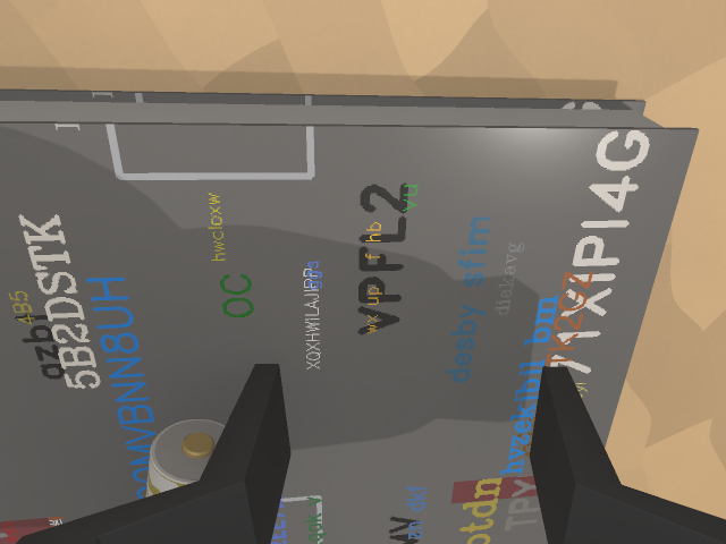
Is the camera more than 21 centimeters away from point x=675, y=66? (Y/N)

N

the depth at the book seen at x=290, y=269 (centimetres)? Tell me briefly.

Roughly 9.5 centimeters from the viewpoint.

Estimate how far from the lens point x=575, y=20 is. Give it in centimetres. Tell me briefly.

About 9.7 centimeters from the camera.

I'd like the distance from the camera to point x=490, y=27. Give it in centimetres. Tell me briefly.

9.6 centimeters from the camera.

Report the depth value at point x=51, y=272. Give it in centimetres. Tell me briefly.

It's about 9.2 centimeters away.

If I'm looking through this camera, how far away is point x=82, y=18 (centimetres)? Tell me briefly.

9.1 centimeters or so.

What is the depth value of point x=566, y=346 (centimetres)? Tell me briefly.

Around 10.8 centimeters.

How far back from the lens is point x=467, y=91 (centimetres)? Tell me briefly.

Depth: 10.1 centimeters.

